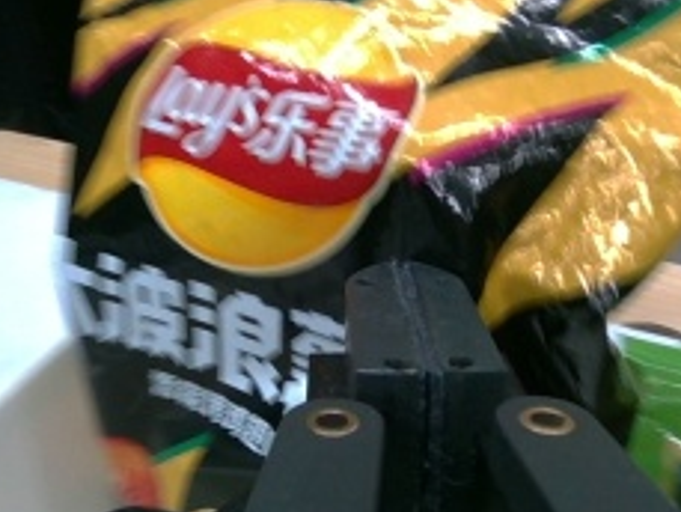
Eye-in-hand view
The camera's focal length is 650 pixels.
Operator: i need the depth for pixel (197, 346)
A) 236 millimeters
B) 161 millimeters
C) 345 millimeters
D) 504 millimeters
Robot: B) 161 millimeters
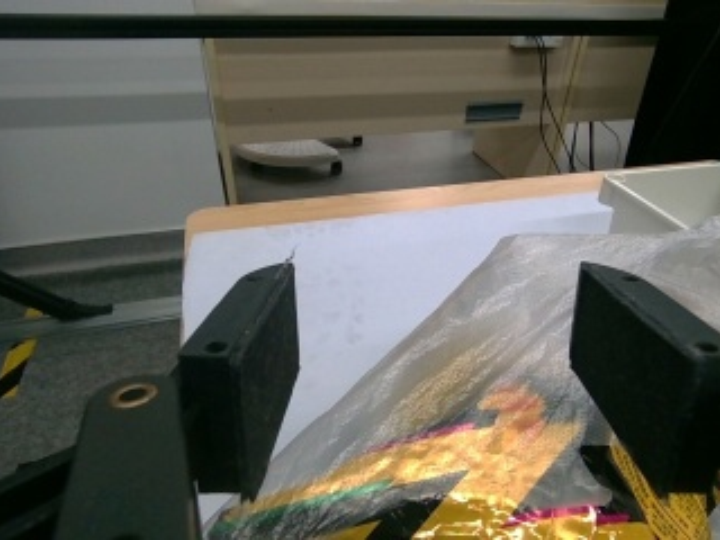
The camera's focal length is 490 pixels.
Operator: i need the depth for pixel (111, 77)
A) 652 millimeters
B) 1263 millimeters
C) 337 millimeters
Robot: B) 1263 millimeters
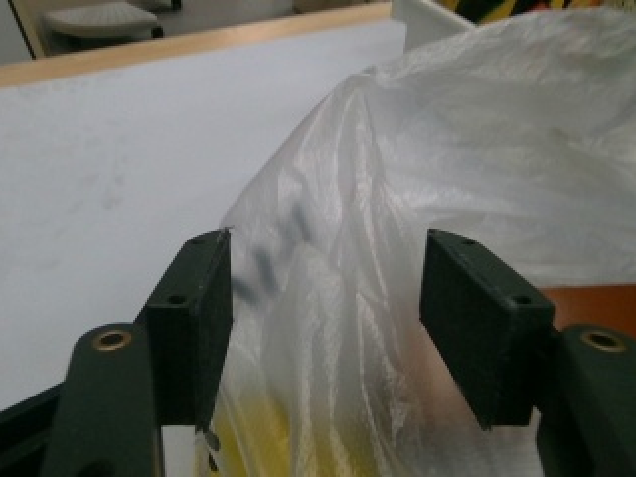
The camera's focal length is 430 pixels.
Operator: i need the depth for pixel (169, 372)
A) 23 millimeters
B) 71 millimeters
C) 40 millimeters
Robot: B) 71 millimeters
